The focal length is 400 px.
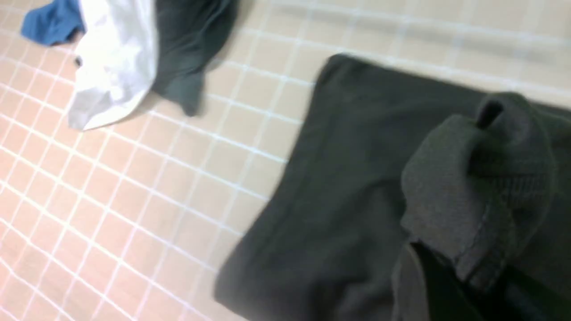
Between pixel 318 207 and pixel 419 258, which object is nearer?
pixel 419 258

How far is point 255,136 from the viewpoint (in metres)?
0.375

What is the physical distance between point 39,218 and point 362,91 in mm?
391

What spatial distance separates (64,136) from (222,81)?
8.65 inches

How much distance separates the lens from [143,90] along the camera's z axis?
0.432 meters

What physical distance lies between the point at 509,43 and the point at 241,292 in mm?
293

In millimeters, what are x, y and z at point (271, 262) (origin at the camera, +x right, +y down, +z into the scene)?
(-12, 83, 341)

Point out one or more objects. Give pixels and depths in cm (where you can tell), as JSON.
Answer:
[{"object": "ribbed cuff", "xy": [450, 196]}, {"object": "shirt", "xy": [357, 178], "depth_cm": 33.1}]

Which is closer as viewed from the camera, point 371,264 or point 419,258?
point 419,258

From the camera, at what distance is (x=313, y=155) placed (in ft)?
1.152

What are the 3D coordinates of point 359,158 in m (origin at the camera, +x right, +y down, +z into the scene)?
(0.062, -0.006, 0.335)

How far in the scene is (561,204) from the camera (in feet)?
0.889

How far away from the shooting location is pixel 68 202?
1.493 feet

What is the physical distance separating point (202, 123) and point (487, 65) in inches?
10.13

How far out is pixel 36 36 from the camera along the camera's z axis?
1.816ft

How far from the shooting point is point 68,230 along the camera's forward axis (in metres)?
0.446

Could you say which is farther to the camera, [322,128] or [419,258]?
[322,128]

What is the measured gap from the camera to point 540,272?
0.859ft
